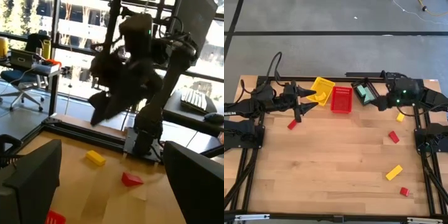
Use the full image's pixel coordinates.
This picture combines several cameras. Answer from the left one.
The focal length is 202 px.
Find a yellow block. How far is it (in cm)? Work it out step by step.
Location: (95, 158)
Edges: (87, 152), (104, 164)
Span in pixels = sqrt((104 - 87)^2 + (164 - 152)^2) = 21 px
Real span: about 6.9 cm
Depth = focal length * real span / span in pixels = 202 * 6.9 / 21 = 66.4 cm
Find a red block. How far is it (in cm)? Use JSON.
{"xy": [132, 180], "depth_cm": 56.3}
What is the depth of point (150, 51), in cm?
41.5
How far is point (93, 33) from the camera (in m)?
3.27
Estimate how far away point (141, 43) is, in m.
0.40
